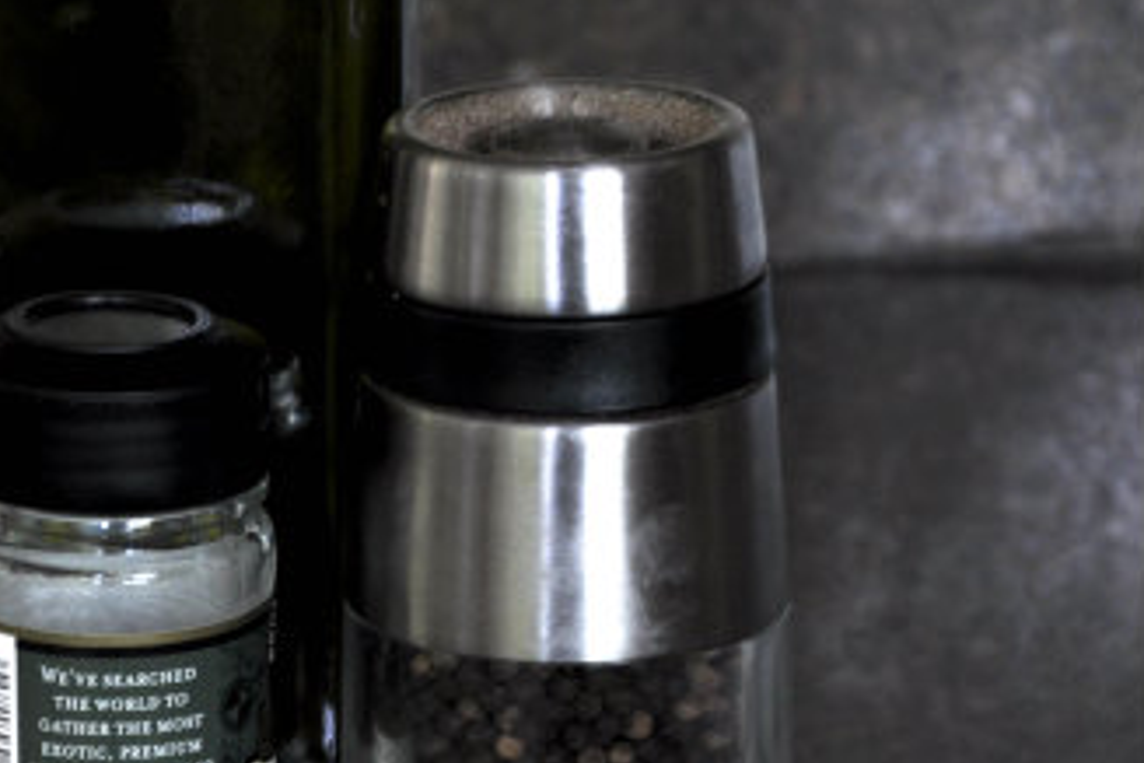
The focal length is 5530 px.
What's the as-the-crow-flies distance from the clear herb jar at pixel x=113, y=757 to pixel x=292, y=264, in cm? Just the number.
7.2
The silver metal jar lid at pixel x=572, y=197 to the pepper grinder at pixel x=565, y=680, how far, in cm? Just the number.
6.2
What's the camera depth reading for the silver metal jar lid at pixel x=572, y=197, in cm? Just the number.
66.4
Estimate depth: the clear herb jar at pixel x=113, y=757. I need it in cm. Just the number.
69.0
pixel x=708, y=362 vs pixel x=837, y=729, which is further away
pixel x=837, y=729
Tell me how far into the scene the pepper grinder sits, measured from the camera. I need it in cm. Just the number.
68.5
